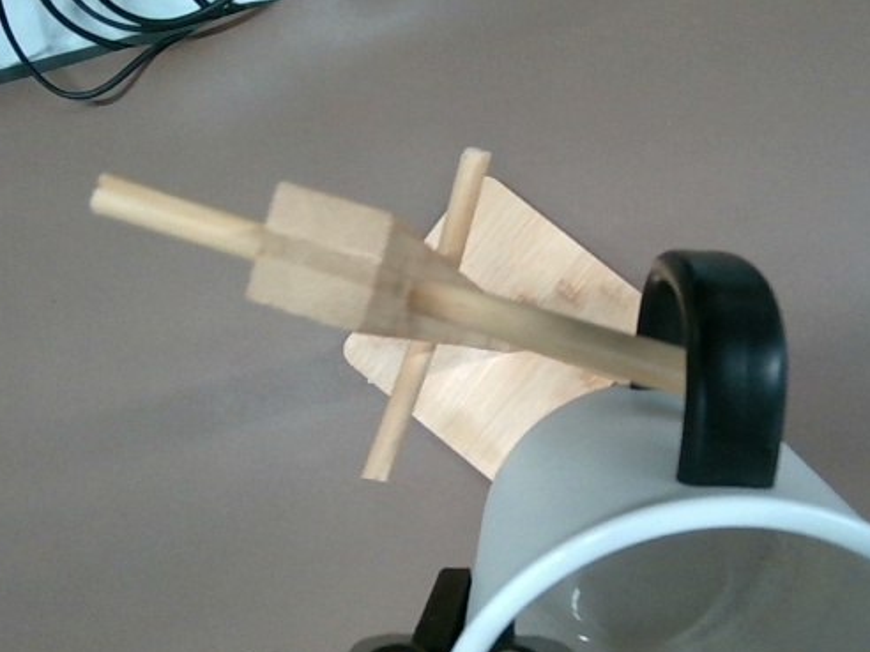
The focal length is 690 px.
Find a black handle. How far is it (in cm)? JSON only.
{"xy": [708, 303], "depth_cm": 11.3}
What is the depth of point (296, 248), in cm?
13.7
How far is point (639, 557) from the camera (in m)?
0.188
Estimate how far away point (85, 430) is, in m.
0.503
